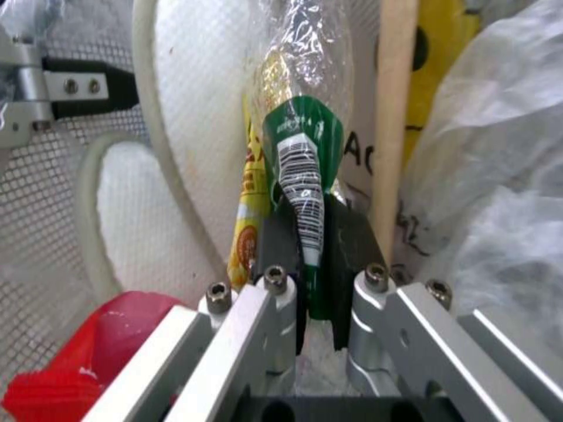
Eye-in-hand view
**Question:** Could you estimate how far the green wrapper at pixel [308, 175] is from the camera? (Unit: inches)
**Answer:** about 4.3 inches

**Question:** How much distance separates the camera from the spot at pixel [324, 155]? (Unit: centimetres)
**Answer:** about 11.3 centimetres

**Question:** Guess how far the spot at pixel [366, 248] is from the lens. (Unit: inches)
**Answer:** about 3.9 inches

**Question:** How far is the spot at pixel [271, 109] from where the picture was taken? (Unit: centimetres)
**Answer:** about 11.3 centimetres

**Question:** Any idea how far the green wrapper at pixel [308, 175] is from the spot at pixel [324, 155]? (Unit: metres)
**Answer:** about 0.010 metres

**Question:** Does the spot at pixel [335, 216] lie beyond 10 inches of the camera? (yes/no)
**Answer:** no

